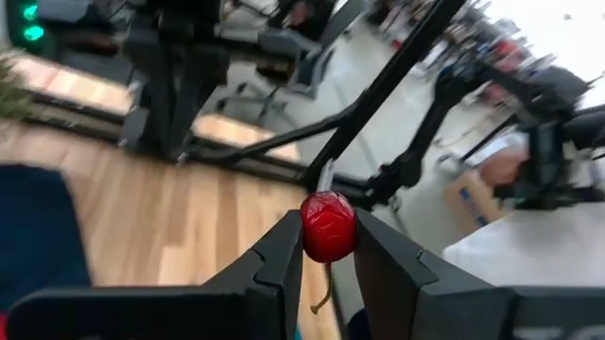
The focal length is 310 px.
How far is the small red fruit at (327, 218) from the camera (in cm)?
10.3
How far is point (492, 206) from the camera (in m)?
2.862
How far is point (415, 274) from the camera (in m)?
0.063
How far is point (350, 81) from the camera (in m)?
4.246
